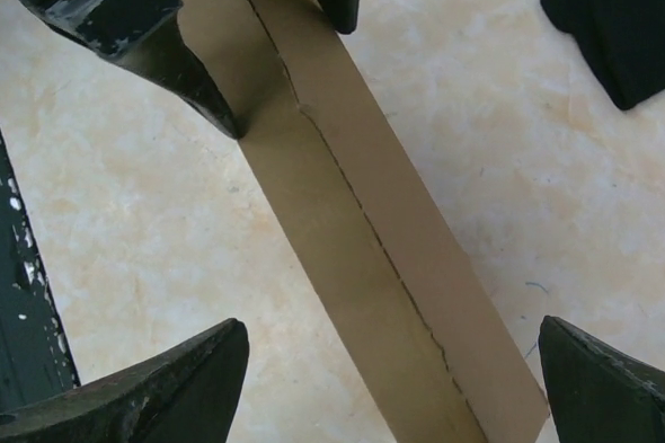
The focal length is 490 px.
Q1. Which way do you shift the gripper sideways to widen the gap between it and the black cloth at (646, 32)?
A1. left

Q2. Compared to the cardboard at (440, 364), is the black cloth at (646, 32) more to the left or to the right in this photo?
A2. right

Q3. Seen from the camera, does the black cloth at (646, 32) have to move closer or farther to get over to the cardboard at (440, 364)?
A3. closer

